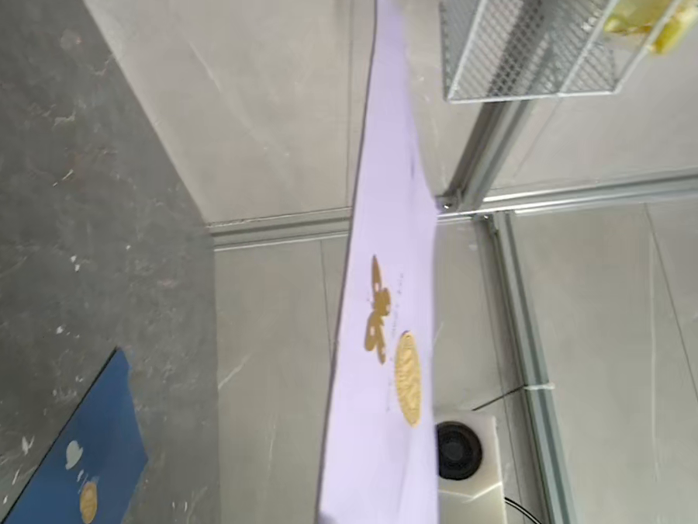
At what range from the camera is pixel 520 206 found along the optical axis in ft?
3.001

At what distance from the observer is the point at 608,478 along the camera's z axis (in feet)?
2.658

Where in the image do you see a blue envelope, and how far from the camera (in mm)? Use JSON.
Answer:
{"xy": [64, 504], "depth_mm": 281}

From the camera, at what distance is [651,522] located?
0.794 meters

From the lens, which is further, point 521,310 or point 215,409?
point 521,310

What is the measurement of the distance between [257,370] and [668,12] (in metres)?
0.634

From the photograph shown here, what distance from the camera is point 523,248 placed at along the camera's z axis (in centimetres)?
91.1

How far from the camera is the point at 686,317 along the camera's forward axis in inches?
34.91

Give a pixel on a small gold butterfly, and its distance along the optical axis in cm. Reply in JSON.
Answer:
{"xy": [378, 307], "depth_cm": 12.3}

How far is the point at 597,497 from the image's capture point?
80.1 centimetres

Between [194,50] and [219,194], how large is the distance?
0.285 meters

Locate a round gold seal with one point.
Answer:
(409, 380)

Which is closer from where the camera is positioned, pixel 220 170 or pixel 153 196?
pixel 153 196

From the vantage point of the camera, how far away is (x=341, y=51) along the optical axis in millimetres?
576

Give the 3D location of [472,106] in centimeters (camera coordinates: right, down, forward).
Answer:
(13.8, -17.3, 70.6)

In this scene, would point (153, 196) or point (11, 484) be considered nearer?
point (11, 484)

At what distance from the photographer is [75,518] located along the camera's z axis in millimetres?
291

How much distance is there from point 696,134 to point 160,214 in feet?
2.382

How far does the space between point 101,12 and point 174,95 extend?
12.6 centimetres

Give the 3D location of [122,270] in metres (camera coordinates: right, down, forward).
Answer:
(-0.198, 0.006, 0.425)
